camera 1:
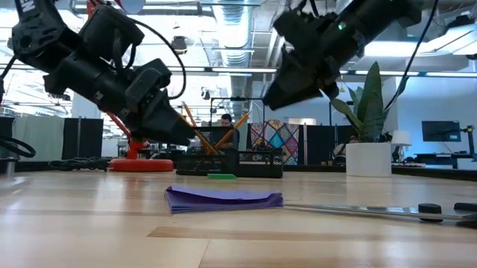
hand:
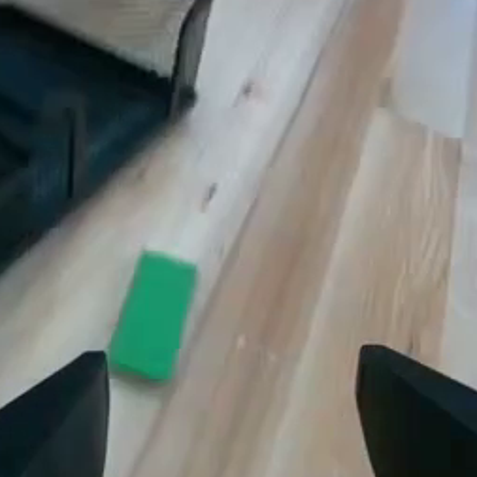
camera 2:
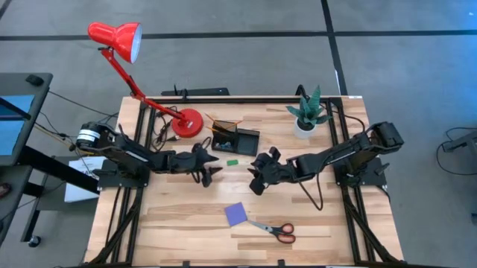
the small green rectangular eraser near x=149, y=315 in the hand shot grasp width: 1.9 centimeters
